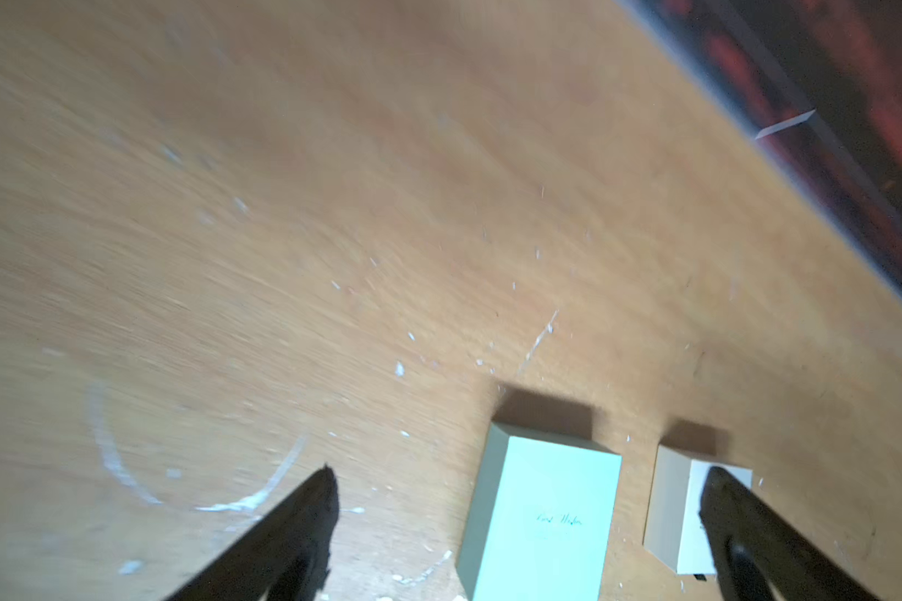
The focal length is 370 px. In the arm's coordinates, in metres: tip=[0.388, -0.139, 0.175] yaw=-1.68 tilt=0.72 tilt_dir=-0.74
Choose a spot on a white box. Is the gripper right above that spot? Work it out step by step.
White box: at (677, 541)
Where the gripper would land: (389, 379)
Error right in the picture ≈ 0.214 m
Error up in the picture ≈ -0.127 m
Picture right, in the arm's axes = (cos(yaw), sin(yaw)) = (cos(-1.68), sin(-1.68)) = (-0.109, -0.994)
Picture up, in the arm's axes = (-sin(yaw), cos(yaw)) = (0.994, -0.109)
Move = error right × picture right + error up × picture up = 0.214 × (-0.109, -0.994) + (-0.127) × (0.994, -0.109) = (-0.150, -0.199) m
Goal = tip + move = (0.388, -0.139) + (-0.150, -0.199) = (0.238, -0.338) m
Length of the move = √((-0.150)² + (-0.199)²) = 0.249 m
Lined up (within 0.02 m)? 0.249 ≥ 0.02, so no
